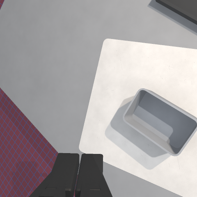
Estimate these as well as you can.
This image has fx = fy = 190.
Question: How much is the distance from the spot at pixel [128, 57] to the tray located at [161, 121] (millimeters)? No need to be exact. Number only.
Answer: 142

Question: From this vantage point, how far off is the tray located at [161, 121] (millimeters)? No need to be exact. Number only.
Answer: 341

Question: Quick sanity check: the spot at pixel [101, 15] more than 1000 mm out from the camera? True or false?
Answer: false

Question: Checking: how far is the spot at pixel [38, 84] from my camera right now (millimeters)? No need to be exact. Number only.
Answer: 489

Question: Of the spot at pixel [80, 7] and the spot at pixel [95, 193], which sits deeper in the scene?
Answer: spot at pixel [80, 7]

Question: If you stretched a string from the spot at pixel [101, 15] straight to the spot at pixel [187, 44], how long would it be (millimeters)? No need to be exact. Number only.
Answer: 192

